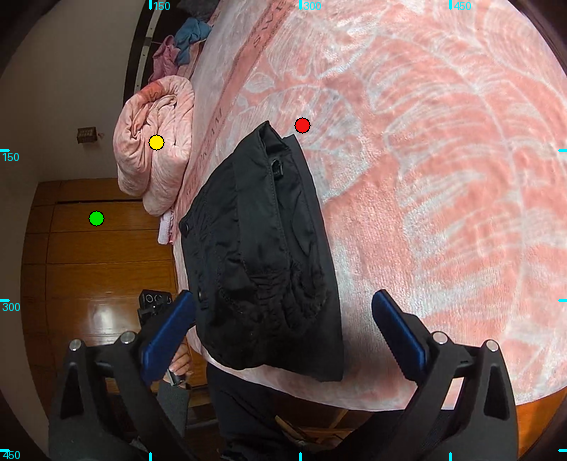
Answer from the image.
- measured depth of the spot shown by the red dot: 19.9 cm
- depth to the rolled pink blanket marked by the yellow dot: 74.2 cm
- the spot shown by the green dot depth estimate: 183.9 cm
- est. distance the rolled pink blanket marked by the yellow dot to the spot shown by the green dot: 199.4 cm
